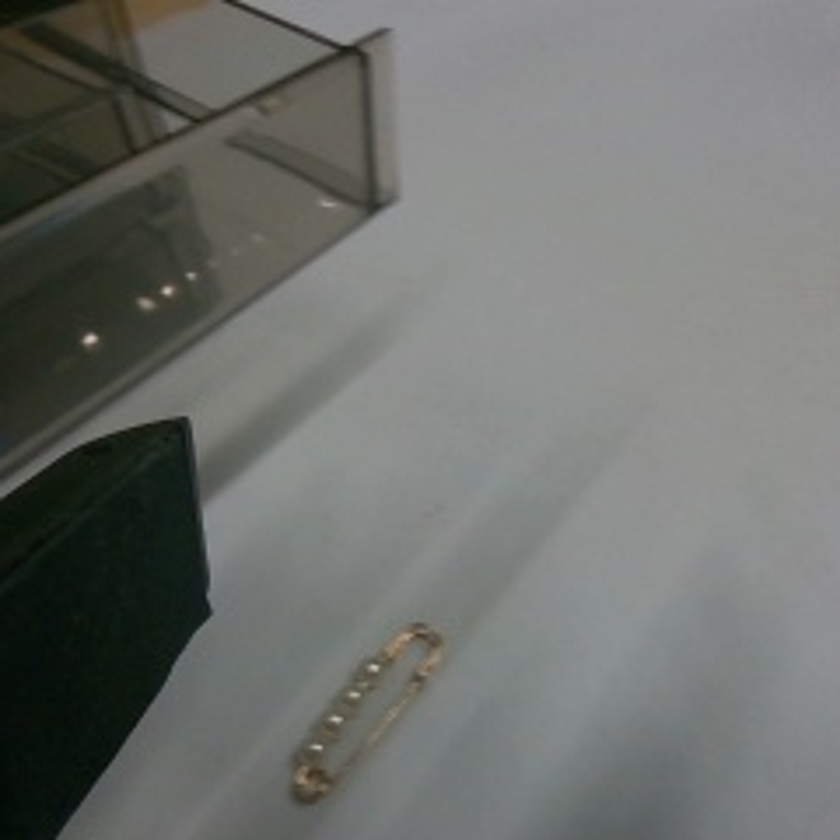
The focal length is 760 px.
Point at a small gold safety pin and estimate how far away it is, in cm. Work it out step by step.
Pixel: (316, 778)
Opposite edges: (294, 793), (432, 630)
Size in the image = √((432 - 294)² + (793 - 630)²) = 214 px
Actual size ≈ 3.8 cm
Distance from the camera = focal length · actual size / size in the image = 760 · 3.8 / 214 = 13.5 cm
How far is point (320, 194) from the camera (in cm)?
11.8
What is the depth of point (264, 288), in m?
0.119
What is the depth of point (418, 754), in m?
0.138
